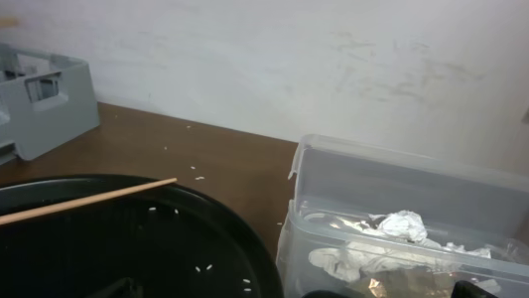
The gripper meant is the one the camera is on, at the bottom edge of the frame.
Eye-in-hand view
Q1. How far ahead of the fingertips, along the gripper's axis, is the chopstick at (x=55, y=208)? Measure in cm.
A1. About 22.0 cm along the axis.

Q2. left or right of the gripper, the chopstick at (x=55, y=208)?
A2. Left, judging by the image.

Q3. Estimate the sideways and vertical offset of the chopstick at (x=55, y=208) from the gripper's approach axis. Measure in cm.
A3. You'd move 25.4 cm to the left and 9.8 cm down.

